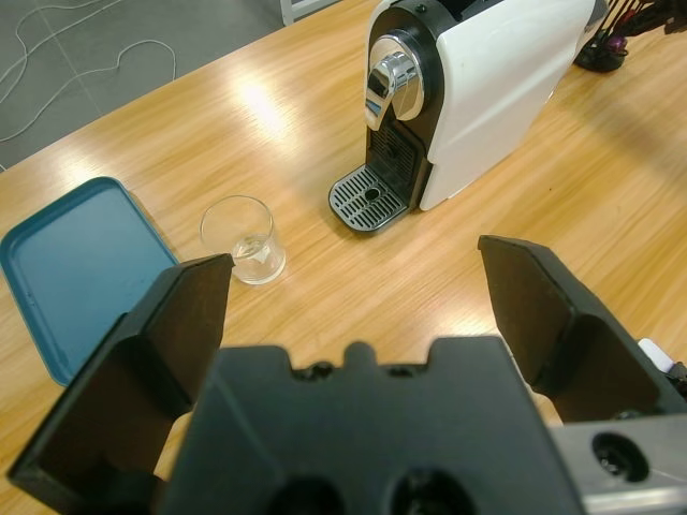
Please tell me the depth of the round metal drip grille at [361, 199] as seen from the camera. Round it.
approximately 0.39m
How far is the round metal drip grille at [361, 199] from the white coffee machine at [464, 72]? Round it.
approximately 0.18m
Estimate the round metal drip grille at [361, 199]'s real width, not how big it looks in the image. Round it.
approximately 0.08m
